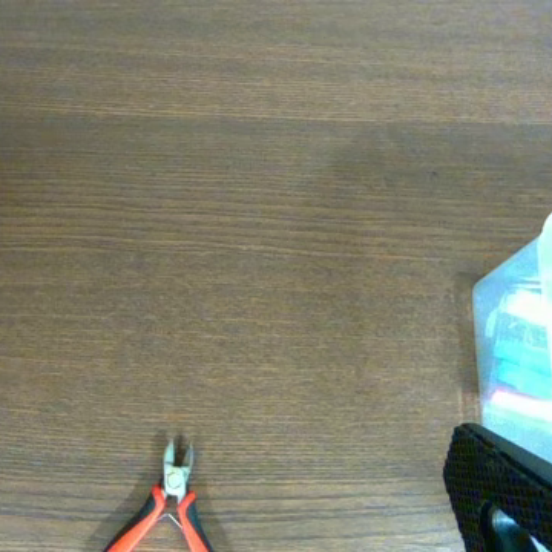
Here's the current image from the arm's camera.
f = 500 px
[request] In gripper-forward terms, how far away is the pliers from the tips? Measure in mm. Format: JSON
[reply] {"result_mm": 126}
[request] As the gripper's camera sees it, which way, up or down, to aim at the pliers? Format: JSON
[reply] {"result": "down"}
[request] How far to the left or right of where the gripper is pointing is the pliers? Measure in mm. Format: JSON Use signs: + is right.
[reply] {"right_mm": -25}
